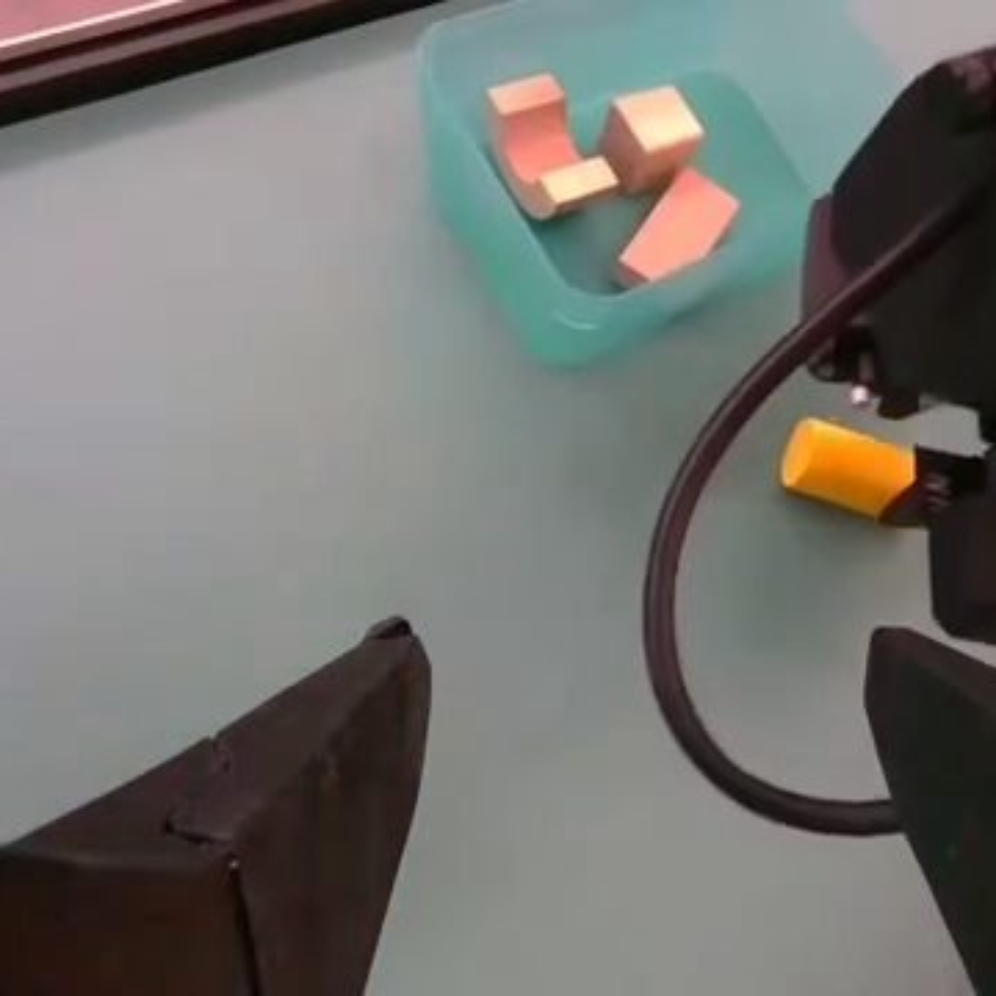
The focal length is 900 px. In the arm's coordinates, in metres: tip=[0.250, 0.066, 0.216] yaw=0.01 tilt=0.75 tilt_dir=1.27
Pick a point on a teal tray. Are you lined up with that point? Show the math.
Teal tray: at (781, 73)
Where the gripper would land if lowered vertically: (429, 779)
Error right in the image ≈ 0.139 m
Error up in the image ≈ 0.312 m
Image right, in the arm's axes = (cos(yaw), sin(yaw)) = (cos(0.01), sin(0.01)) = (1.000, 0.010)
Image up, in the arm's axes = (-sin(yaw), cos(yaw)) = (-0.010, 1.000)
Move = error right × image right + error up × image up = 0.139 × (1.000, 0.010) + 0.312 × (-0.010, 1.000) = (0.136, 0.313) m
Target = tip + move = (0.250, 0.066) + (0.136, 0.313) = (0.386, 0.379) m
Length of the move = √(0.136² + 0.313²) = 0.341 m
Lined up (within 0.02 m)? 0.341 ≥ 0.02, so no
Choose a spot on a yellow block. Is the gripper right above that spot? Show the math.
Yellow block: at (845, 468)
Where the gripper would land if lowered vertically: (429, 779)
Error right in the image ≈ 0.151 m
Error up in the image ≈ 0.116 m
Image right, in the arm's axes = (cos(yaw), sin(yaw)) = (cos(0.01), sin(0.01)) = (1.000, 0.010)
Image up, in the arm's axes = (-sin(yaw), cos(yaw)) = (-0.010, 1.000)
Move = error right × image right + error up × image up = 0.151 × (1.000, 0.010) + 0.116 × (-0.010, 1.000) = (0.150, 0.118) m
Target = tip + move = (0.250, 0.066) + (0.150, 0.118) = (0.400, 0.184) m
Length of the move = √(0.150² + 0.118²) = 0.191 m
Lined up (within 0.02 m)? 0.191 ≥ 0.02, so no
